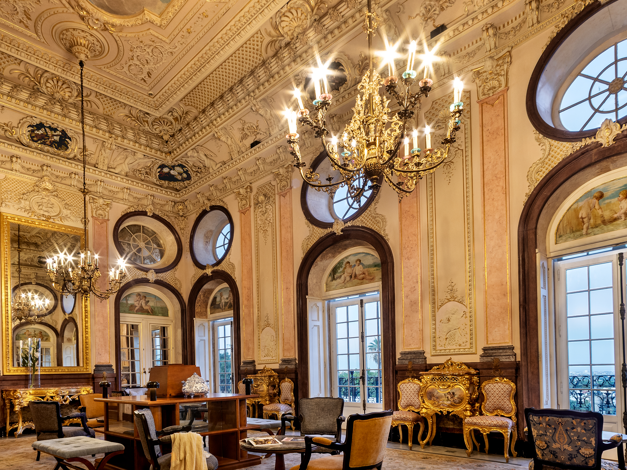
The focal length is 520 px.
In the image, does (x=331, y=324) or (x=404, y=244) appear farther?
(x=331, y=324)

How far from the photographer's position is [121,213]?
12.1 metres

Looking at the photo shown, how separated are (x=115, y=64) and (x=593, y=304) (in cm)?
844

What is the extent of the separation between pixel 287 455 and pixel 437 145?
16.7 feet

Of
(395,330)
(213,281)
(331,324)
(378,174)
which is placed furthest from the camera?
(213,281)

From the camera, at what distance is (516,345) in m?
7.11

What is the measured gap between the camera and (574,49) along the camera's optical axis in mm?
7112

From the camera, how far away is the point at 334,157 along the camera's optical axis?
5.17 meters

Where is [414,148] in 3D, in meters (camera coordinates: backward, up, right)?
(-5.35, 0.86, 0.99)

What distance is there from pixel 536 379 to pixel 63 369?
8656 mm

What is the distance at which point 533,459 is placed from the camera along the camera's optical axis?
4.28m

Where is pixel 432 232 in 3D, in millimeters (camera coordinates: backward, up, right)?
(-8201, 41, 1778)

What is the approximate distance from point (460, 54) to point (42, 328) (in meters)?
9.18

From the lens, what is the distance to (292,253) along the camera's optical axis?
412 inches

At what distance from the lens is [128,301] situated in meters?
12.0

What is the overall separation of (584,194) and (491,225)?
1165 millimetres

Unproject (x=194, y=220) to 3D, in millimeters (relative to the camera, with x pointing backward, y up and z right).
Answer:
(-12940, 358, -2988)

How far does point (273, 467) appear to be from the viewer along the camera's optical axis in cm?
624

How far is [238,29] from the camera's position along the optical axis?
27.6 ft

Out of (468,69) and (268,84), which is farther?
(268,84)

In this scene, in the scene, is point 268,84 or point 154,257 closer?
point 268,84

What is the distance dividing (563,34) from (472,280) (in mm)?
3368

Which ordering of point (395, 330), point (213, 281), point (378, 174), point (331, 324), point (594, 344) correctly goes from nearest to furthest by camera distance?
point (378, 174) < point (594, 344) < point (395, 330) < point (331, 324) < point (213, 281)
